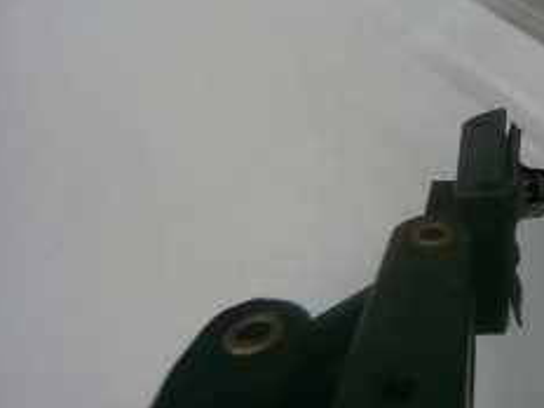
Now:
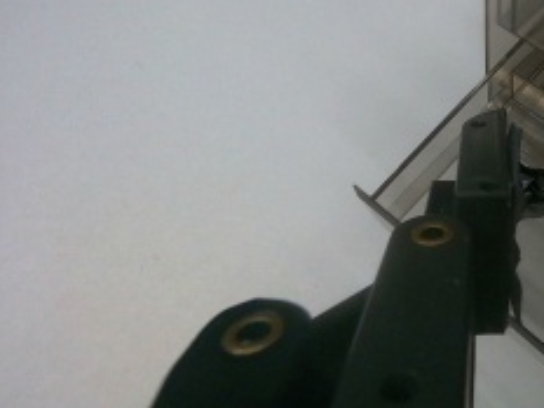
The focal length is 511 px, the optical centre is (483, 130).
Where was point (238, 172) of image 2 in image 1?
out of view
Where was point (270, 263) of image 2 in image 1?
[342, 26]
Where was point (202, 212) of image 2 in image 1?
out of view
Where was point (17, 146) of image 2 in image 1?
out of view
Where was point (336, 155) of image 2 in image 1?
out of view
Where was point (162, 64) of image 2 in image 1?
out of view
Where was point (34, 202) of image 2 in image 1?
out of view
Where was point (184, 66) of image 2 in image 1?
out of view
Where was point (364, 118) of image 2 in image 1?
out of view
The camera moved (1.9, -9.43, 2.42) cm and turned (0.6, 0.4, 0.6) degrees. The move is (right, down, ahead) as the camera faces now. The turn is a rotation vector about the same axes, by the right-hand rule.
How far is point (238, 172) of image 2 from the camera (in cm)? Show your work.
Same point in image 1: out of view, so can't triangulate
Depth ≈ 21.8 cm
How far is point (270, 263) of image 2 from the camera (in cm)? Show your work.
Same point in image 1: (342, 26)
Lens distortion: small
Corrected for the turn = (342, 26) rotated by (-0.6, -0.4, -0.6) degrees = (337, 33)
Disparity in y = 33 - 263 = -230 px
Pixels from centre = 33 - 130 = -97 px
Depth = (focal length · move down - pixels from centre · move ahead) / disparity = (511 · (-9.43) - (-97) · 2.42) / (-230) = (-4818.73 - (-234.74)) / (-230) = -4583.99 / (-230) = 19.9 cm
